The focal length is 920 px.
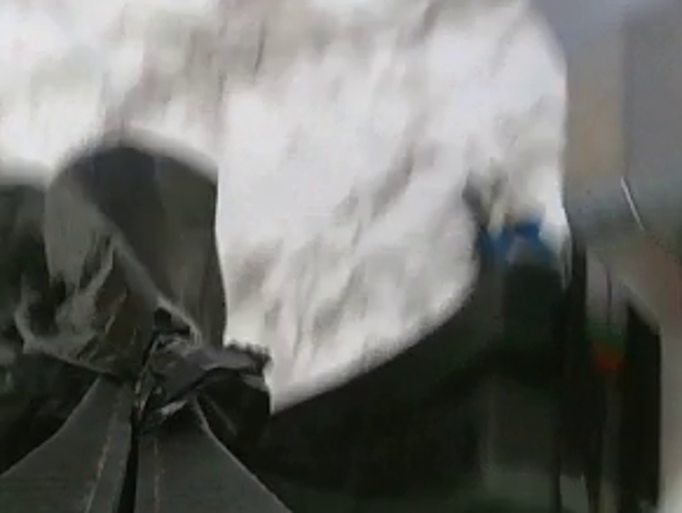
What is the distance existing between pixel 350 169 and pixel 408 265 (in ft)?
0.24

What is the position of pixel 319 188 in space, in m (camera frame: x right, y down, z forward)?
(-0.014, -0.042, 0.576)

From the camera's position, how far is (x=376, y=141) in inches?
23.98

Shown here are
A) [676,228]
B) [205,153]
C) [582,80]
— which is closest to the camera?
[676,228]

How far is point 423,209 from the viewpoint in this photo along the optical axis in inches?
24.40

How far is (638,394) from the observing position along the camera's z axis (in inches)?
6.82

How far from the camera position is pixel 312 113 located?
1.921ft

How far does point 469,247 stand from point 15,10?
1.079ft

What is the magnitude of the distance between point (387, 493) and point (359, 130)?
44.3 centimetres

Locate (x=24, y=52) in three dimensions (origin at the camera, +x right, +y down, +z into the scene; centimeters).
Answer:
(-17.3, -11.2, 48.4)

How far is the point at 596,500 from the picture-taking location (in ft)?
0.54

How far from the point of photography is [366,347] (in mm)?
572

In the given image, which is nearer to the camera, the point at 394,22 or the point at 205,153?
the point at 205,153

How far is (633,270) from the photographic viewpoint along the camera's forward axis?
13.3cm

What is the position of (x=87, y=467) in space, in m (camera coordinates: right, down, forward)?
(-0.027, 0.022, 0.094)

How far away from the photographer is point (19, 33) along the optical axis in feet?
1.59

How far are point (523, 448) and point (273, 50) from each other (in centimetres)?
44.9

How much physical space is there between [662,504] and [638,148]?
0.07 m

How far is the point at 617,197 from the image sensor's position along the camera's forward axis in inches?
4.98

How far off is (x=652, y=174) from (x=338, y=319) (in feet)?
1.47

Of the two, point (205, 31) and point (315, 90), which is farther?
point (315, 90)

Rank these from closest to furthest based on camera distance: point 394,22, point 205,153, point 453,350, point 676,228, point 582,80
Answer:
1. point 676,228
2. point 582,80
3. point 453,350
4. point 205,153
5. point 394,22
